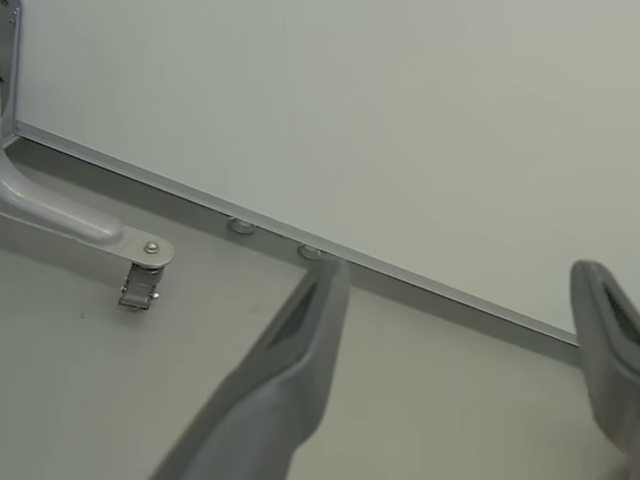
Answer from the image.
Which is at a greater distance from the camera, the point at (145, 208) or the point at (336, 60)?
(A) the point at (145, 208)
(B) the point at (336, 60)
=> A
Tell me which of the point at (111, 172) and the point at (481, 456) sits nearer to the lens.
(A) the point at (111, 172)
(B) the point at (481, 456)
=> B
how far is the point at (92, 33) from the point at (111, 172) in real life
(A) 17 centimetres
(B) 9 centimetres
=> A
How far is the point at (92, 33) from me, looking through this camera?
(A) 18 centimetres
(B) 68 centimetres
(C) 35 centimetres
(D) 134 centimetres
=> B
From this vantage point, how far off is the point at (193, 31)?
(A) 66 centimetres
(B) 14 centimetres
(C) 6 centimetres
(D) 30 centimetres
=> A
Camera-to-point at (426, 133) range?
(A) 142 centimetres
(B) 67 centimetres
=> B
how far away is the point at (193, 31) from the point at (336, 60)
(A) 6 centimetres
(B) 16 centimetres
(C) 10 centimetres
(D) 24 centimetres
=> B
